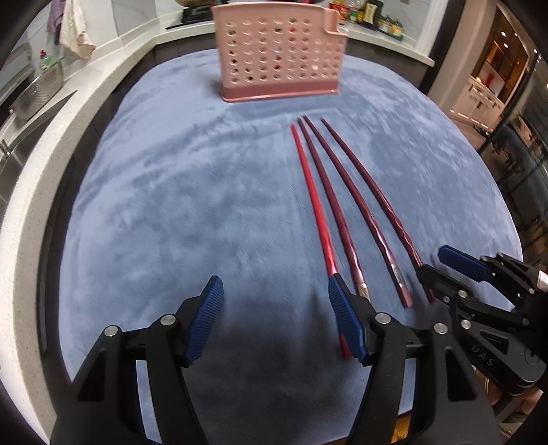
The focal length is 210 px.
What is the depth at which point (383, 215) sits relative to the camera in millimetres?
184

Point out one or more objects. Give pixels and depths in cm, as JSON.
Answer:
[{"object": "bright red chopstick", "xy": [313, 198], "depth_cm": 18.5}, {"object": "pink perforated utensil holder", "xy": [279, 52], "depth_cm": 20.8}, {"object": "blue cloth", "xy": [171, 188], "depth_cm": 18.1}]

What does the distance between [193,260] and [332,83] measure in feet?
1.038

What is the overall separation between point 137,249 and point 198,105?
21.7 centimetres

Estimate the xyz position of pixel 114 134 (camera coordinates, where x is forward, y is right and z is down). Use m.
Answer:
(0.235, -0.246, -0.136)

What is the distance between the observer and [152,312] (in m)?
0.132

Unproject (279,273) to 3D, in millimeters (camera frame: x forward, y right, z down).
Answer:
(155, 4, 39)

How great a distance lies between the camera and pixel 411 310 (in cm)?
14.2

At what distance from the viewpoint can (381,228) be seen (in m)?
0.177

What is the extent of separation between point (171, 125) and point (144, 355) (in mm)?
261

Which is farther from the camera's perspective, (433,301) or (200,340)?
(433,301)

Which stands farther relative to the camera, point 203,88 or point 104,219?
point 203,88

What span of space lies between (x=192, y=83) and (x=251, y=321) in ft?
1.238

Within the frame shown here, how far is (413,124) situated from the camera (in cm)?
26.2

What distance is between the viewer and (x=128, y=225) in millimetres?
160

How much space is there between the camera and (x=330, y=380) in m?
0.118

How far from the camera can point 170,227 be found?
0.163 m

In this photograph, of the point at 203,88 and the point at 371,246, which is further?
the point at 203,88
